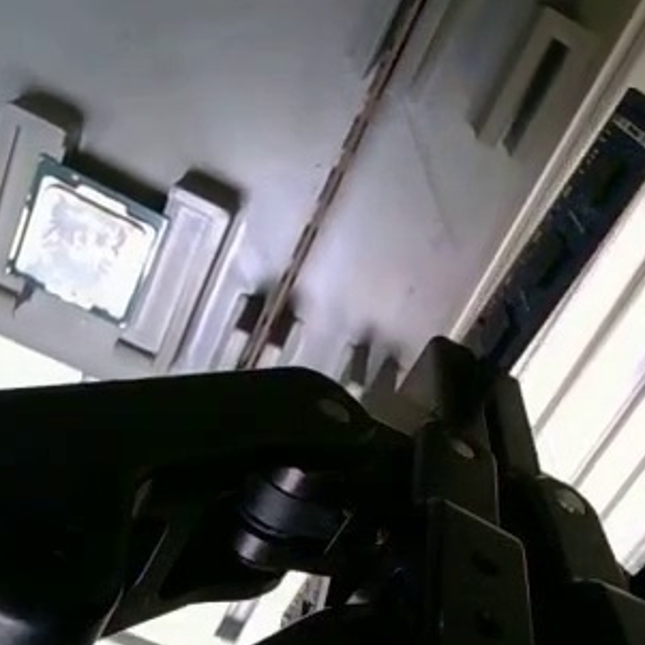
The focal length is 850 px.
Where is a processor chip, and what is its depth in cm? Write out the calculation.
Pixel: (86, 238)
Opposite edges: (25, 216), (149, 269)
Span in pixels = sqrt((149 - 25)^2 + (269 - 216)^2) = 135 px
Actual span: about 3.6 cm
Depth = focal length * actual span / span in pixels = 850 * 3.6 / 135 = 22.7 cm
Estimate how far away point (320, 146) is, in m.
0.23
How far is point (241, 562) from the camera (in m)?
0.10
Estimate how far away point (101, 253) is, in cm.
23.7
